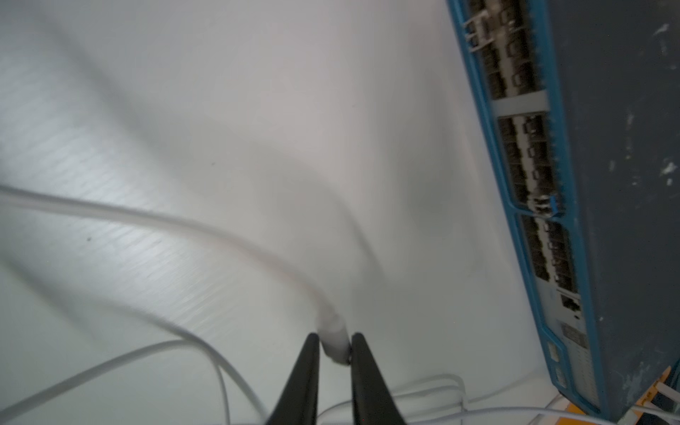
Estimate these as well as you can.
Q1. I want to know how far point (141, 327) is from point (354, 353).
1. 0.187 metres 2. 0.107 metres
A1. 2

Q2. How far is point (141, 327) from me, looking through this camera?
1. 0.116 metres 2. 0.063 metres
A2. 1

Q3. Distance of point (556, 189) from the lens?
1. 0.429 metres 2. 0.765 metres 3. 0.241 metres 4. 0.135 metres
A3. 4

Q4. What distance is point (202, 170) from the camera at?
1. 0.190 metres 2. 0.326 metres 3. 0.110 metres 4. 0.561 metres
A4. 3

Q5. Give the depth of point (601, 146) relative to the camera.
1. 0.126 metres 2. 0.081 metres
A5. 1

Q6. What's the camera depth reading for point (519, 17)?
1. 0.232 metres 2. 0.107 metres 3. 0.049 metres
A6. 2

